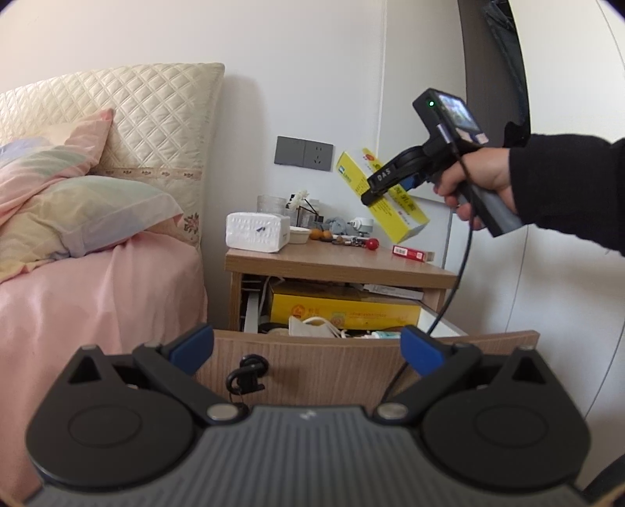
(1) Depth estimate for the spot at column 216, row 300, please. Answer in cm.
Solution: Roughly 87.2 cm.
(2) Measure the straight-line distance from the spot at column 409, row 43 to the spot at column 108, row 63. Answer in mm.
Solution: Roughly 1073 mm.
